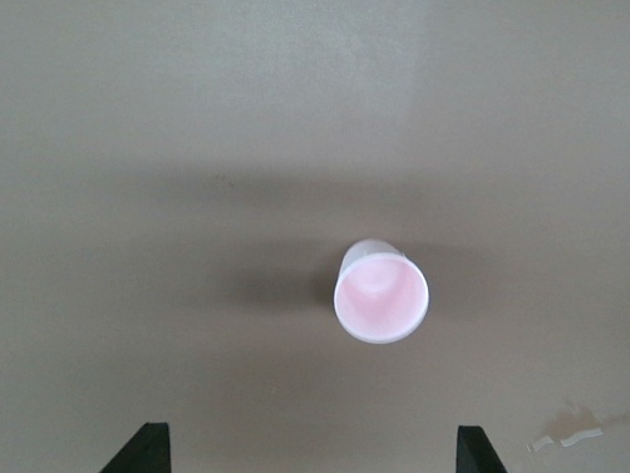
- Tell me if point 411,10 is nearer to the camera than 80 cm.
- yes
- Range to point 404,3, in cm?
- The camera sees point 404,3 at a depth of 40.6 cm.
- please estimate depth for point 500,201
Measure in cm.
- Point 500,201 sits 45.3 cm from the camera.
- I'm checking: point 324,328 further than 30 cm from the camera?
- yes
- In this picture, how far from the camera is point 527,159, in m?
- The camera sees point 527,159 at a depth of 0.443 m.
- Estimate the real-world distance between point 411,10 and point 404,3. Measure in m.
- Point 411,10 and point 404,3 sit about 0.008 m from each other.
